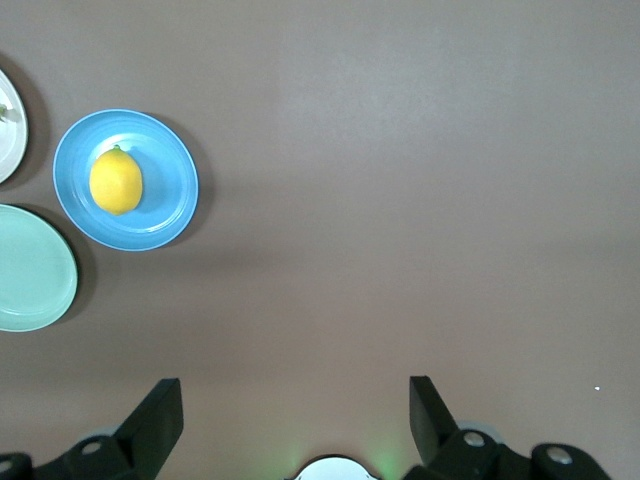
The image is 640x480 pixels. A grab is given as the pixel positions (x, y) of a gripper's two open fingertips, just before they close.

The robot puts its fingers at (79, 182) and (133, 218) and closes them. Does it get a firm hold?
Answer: No

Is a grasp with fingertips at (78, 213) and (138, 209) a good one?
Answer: No

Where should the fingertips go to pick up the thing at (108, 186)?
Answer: [[86, 177], [150, 192]]

